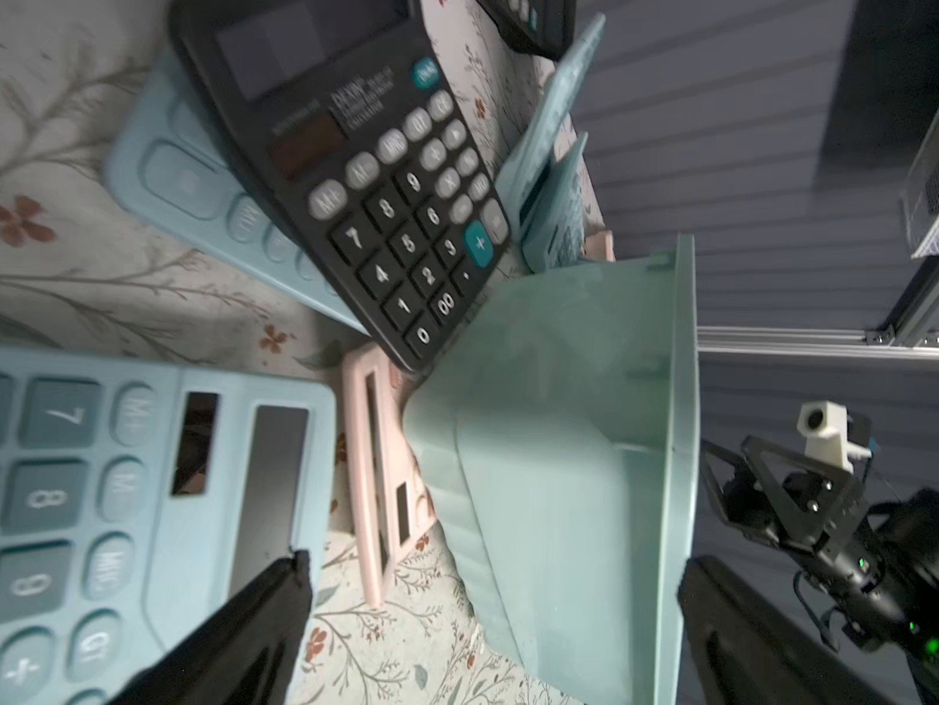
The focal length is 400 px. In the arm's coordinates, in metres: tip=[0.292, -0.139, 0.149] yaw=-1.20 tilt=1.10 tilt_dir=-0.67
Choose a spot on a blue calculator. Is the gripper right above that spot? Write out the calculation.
Blue calculator: pixel (124, 483)
Where the gripper would land: (245, 494)
Offset right in the picture ≈ -0.034 m
Offset up in the picture ≈ 0.013 m
Picture right, in the arm's axes = (cos(yaw), sin(yaw)) = (cos(-1.20), sin(-1.20)) = (0.362, -0.932)
Picture up, in the arm's axes = (-sin(yaw), cos(yaw)) = (0.932, 0.362)
Move = offset right × picture right + offset up × picture up = -0.034 × (0.362, -0.932) + 0.013 × (0.932, 0.362) = (0.000, 0.036) m
Target = tip + move = (0.292, -0.139) + (0.000, 0.036) = (0.292, -0.103) m
Length of the move = √(0.000² + 0.036²) = 0.036 m
Lined up (within 0.02 m)? 0.036 ≥ 0.02, so no
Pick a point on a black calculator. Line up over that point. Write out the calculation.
Black calculator: pixel (324, 91)
Where the gripper would land: (245, 494)
Offset right in the picture ≈ 0.015 m
Offset up in the picture ≈ 0.142 m
Picture right, in the arm's axes = (cos(yaw), sin(yaw)) = (cos(-1.20), sin(-1.20)) = (0.362, -0.932)
Picture up, in the arm's axes = (-sin(yaw), cos(yaw)) = (0.932, 0.362)
Move = offset right × picture right + offset up × picture up = 0.015 × (0.362, -0.932) + 0.142 × (0.932, 0.362) = (0.138, 0.037) m
Target = tip + move = (0.292, -0.139) + (0.138, 0.037) = (0.430, -0.102) m
Length of the move = √(0.138² + 0.037²) = 0.143 m
Lined up before the move (within 0.02 m)? 0.143 ≥ 0.02, so no
